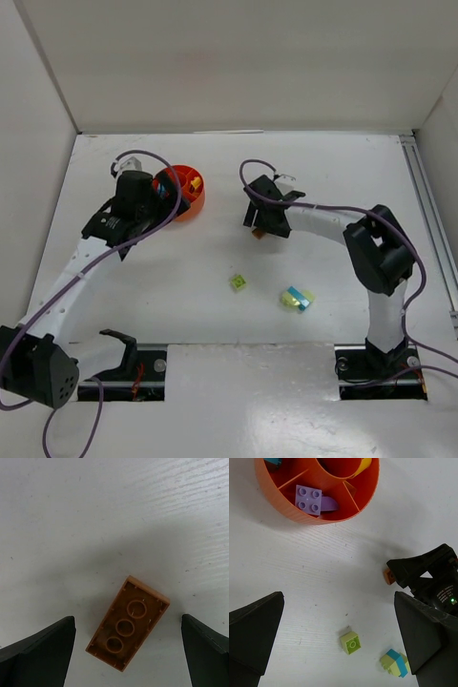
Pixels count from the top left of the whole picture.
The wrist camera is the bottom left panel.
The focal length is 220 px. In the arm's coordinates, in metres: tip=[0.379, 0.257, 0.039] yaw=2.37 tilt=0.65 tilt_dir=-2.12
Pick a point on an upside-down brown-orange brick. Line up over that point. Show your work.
Upside-down brown-orange brick: at (128, 623)
Spot straight below the gripper: (128, 619)
Error right in the image ~ 0.000 m
Error up in the image ~ -0.003 m
Image right, in the arm's axes = (cos(yaw), sin(yaw)) = (cos(2.37), sin(2.37)) = (-0.717, 0.697)
Image up, in the arm's axes = (-sin(yaw), cos(yaw)) = (-0.697, -0.717)
Move = error right * image right + error up * image up = 0.000 * (-0.717, 0.697) + (-0.003) * (-0.697, -0.717) = (0.002, 0.002) m
New position = tip + move = (0.379, 0.257) + (0.002, 0.002) = (0.381, 0.259) m
Length of the move = sqrt(0.002**2 + 0.002**2) = 0.003 m
Lined up before the move (within 0.02 m)? 0.003 < 0.02, so yes
